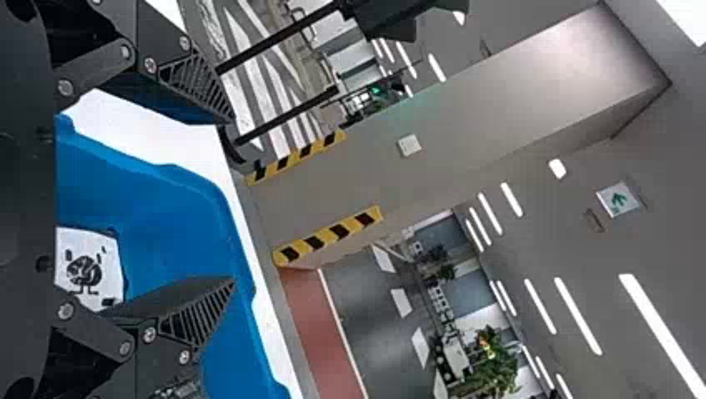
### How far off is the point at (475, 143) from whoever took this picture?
Roughly 231.5 cm.

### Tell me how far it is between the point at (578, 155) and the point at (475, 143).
Best guess: 182.2 cm.

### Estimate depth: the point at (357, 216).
The point at (357, 216) sits about 239.7 cm away.

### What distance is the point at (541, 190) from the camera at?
Close to 482.2 cm.

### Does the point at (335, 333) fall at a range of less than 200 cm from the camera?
no

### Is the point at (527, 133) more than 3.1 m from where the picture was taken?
no

